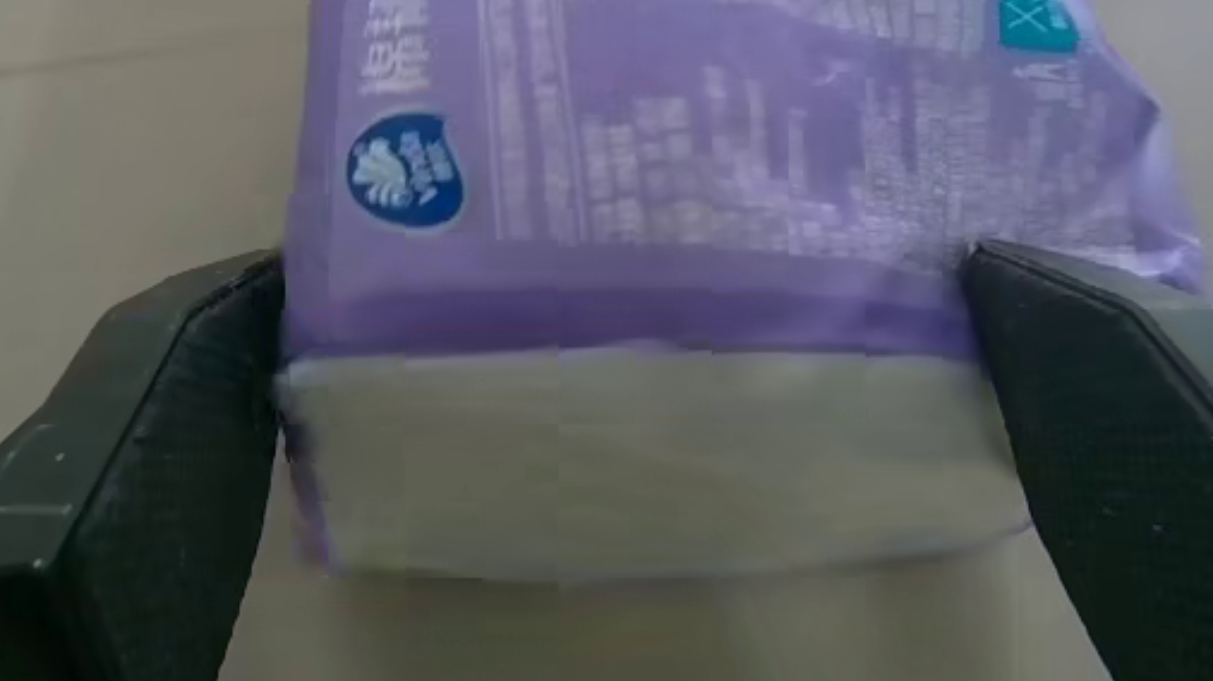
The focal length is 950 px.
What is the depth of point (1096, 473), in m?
0.075
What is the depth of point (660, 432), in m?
0.088
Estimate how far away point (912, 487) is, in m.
0.101
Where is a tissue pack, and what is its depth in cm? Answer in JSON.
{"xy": [703, 65], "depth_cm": 9.5}
